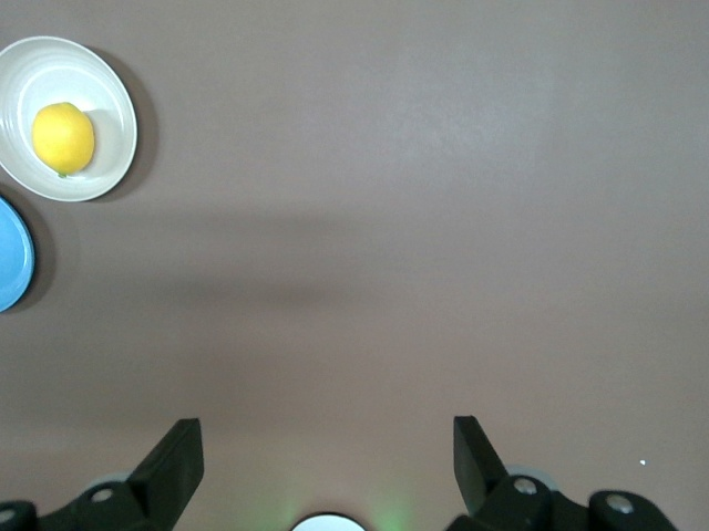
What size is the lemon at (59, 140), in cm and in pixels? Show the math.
Physical span ≈ 7.3 cm
Edges: (41, 159), (85, 115)
Span in the image = sqrt((85 - 41)^2 + (159 - 115)^2) = 62 px
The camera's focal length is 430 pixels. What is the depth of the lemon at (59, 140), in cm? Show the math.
Depth = focal length * physical span / span in the image = 430 * 7.3 / 62 = 50.6 cm
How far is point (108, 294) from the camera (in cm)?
61.2
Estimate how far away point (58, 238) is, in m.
0.595
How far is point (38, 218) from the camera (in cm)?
59.0
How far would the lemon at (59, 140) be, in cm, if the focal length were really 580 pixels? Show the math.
Depth = focal length * physical span / span in the image = 580 * 7.3 / 62 = 68.3 cm
